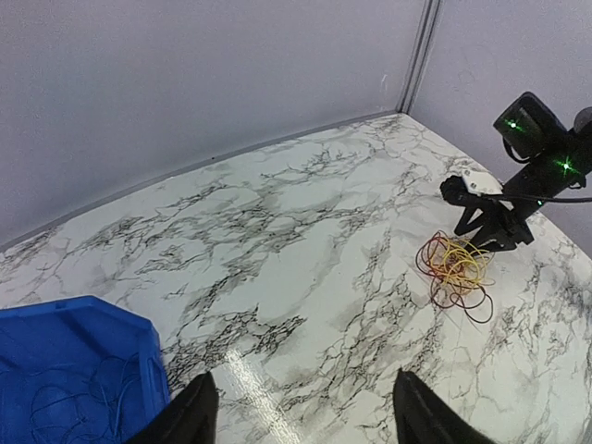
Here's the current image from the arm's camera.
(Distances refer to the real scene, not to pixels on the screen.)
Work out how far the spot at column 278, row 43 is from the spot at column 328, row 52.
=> It comes to 118mm.
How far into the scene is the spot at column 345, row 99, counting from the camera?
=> It's 653mm away.
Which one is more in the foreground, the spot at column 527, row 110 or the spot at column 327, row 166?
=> Closer: the spot at column 527, row 110
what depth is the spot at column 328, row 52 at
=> The spot at column 328, row 52 sits about 536mm away.
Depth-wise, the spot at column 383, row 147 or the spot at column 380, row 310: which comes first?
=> The spot at column 380, row 310 is in front.
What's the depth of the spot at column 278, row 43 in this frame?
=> It's about 466mm away.
